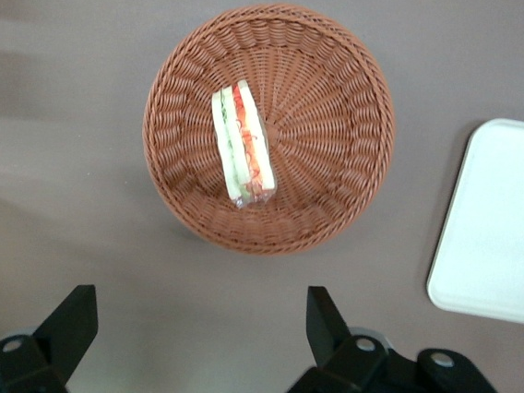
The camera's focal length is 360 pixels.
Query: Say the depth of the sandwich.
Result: About 38 cm from the camera.
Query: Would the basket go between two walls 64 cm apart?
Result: Yes.
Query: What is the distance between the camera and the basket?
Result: The basket sits about 45 cm away.
